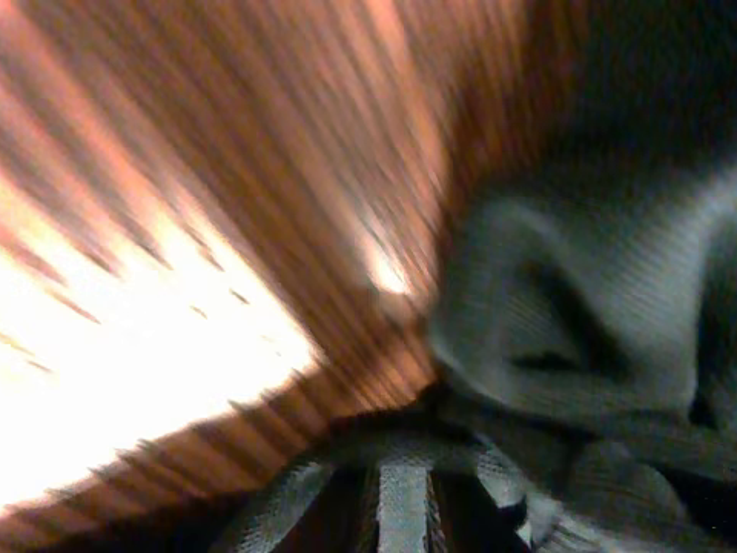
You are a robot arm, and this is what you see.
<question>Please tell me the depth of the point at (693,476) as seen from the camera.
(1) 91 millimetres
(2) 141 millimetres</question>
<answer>1</answer>
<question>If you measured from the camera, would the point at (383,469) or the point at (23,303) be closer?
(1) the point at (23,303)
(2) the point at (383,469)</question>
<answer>1</answer>
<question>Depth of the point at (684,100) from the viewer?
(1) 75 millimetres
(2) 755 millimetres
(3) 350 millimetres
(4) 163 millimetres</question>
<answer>1</answer>
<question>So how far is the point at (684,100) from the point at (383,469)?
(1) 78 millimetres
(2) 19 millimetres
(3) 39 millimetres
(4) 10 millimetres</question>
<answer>1</answer>
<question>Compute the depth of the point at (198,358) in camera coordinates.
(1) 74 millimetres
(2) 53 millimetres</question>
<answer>1</answer>
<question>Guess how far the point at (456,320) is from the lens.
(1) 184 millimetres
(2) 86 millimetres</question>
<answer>2</answer>
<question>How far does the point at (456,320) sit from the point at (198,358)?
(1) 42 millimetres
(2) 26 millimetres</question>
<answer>1</answer>
